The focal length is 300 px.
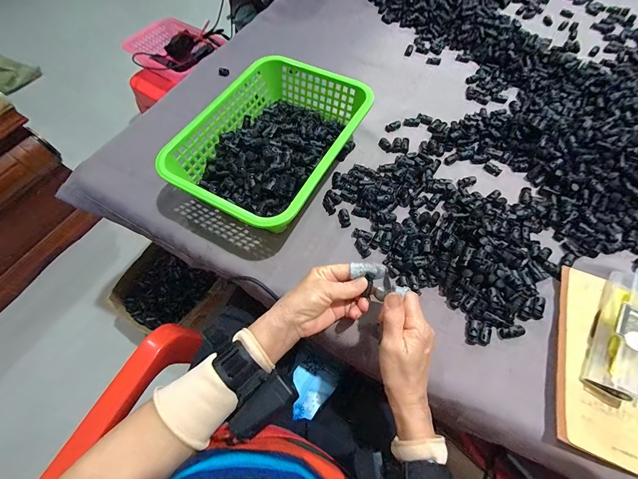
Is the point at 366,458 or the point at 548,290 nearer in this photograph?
the point at 366,458

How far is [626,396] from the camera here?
31.4 cm

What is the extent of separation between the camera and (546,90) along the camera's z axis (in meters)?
0.552

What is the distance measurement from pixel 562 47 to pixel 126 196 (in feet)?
3.122

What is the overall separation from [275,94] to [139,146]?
28.2 cm

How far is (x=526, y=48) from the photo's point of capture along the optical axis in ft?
1.934

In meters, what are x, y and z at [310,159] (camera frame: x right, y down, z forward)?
(-0.012, -0.115, 0.426)

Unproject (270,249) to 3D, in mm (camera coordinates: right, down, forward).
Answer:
(-71, 15, 436)

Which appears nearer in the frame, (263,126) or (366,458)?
(366,458)

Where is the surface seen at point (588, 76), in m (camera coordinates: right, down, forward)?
(0.501, -0.302, 0.551)

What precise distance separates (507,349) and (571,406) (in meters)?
0.076

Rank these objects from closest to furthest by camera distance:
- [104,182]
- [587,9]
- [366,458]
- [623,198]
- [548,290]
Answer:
[366,458], [548,290], [623,198], [104,182], [587,9]

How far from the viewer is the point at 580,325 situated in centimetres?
36.6

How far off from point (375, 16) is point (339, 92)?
1.230 feet

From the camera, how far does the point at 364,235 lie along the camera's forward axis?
0.433 m

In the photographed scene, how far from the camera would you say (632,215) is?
0.431m

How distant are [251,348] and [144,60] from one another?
3.800 feet

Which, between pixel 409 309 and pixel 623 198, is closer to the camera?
pixel 409 309

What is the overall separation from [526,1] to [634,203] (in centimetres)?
59.0

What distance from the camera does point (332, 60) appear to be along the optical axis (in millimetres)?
663

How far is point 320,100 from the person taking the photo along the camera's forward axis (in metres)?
0.524

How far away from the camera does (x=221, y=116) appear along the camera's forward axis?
476 mm

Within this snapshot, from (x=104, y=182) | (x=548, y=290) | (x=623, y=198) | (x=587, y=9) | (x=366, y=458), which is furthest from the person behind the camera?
(x=587, y=9)
